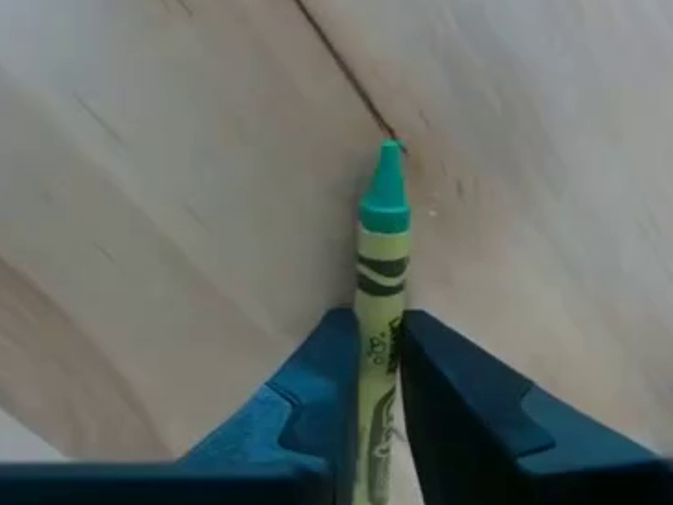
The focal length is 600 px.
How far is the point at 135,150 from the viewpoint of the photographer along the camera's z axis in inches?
3.63

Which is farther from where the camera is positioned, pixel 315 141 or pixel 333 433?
pixel 315 141

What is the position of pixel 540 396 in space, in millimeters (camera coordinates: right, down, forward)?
(25, 18, 74)

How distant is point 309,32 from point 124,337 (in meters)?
0.060

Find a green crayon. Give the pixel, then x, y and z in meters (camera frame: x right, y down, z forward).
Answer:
(378, 307), at (0.007, 0.009, 0.101)

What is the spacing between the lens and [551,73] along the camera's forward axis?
9.7 cm

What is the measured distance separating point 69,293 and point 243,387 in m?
0.035

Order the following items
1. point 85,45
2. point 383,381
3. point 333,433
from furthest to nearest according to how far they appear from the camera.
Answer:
point 383,381, point 85,45, point 333,433

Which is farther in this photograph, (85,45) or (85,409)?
(85,409)

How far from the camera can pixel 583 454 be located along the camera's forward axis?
0.199ft

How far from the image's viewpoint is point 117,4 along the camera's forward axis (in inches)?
3.28

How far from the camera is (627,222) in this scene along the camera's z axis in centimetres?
11.0

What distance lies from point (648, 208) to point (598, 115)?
0.071ft

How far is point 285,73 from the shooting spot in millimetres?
89

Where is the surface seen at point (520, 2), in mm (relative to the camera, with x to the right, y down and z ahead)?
(28, -38, 90)

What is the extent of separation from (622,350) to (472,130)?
5.9 cm

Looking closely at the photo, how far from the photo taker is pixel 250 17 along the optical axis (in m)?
0.085

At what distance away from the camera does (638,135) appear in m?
0.103
